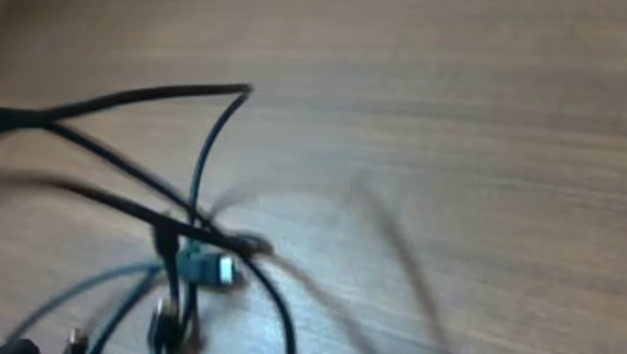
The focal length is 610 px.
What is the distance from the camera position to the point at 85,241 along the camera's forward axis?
1.563 ft

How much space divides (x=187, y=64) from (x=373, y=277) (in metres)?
0.30

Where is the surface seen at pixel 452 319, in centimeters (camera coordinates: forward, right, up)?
(32.6, 7.5, -7.6)

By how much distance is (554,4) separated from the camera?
433 millimetres

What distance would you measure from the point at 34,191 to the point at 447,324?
38.6 cm

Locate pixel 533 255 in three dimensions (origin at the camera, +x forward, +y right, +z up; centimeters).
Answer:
(32.8, 12.0, -4.2)

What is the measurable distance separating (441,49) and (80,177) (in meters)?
0.32

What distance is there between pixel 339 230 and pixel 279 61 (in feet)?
0.63

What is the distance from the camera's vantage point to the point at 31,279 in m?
0.48

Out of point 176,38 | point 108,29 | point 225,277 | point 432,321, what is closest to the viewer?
point 432,321

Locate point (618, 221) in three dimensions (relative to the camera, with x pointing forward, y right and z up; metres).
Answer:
(0.320, 0.164, -0.024)

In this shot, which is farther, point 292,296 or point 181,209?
point 181,209

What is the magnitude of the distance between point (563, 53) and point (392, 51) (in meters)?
0.13

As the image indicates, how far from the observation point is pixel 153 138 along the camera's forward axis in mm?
521

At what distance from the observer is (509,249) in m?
0.34

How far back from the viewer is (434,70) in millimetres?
440

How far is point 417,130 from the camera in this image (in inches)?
16.26

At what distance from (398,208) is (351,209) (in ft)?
0.10

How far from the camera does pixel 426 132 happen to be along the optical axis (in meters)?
0.41

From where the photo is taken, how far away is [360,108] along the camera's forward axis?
0.45m

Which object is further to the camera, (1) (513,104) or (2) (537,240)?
(1) (513,104)

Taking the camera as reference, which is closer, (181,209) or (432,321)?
(432,321)

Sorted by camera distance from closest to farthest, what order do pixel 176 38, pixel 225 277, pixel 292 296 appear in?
1. pixel 292 296
2. pixel 225 277
3. pixel 176 38
